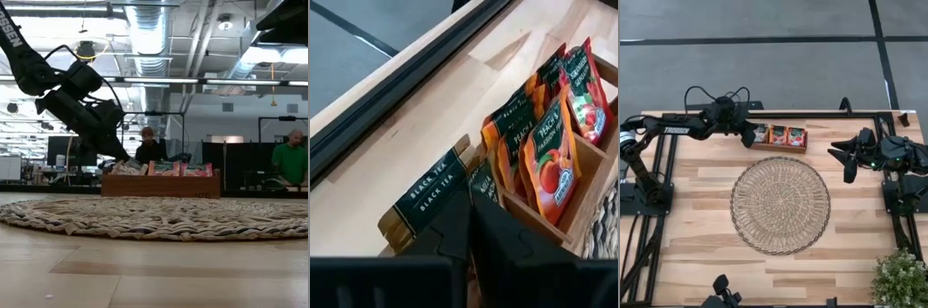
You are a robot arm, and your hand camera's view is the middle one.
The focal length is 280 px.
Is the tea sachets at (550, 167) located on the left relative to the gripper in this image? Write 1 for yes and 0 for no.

0

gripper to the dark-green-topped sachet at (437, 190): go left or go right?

I'm going with left.

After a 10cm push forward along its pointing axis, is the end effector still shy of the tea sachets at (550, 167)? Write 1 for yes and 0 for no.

0

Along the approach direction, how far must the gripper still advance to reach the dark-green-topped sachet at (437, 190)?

2cm forward.

